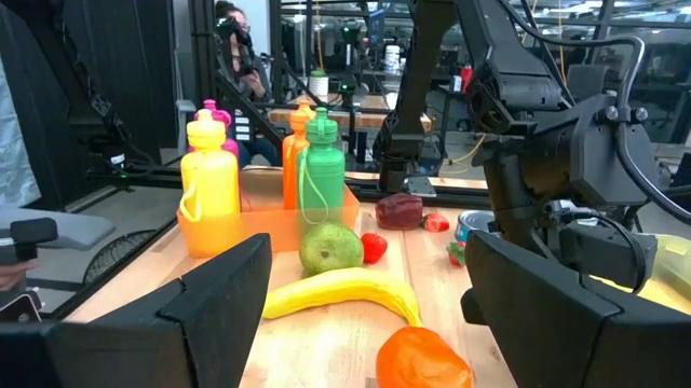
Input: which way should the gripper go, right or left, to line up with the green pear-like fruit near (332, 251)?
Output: Left
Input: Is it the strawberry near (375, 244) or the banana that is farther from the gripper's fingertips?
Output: The strawberry
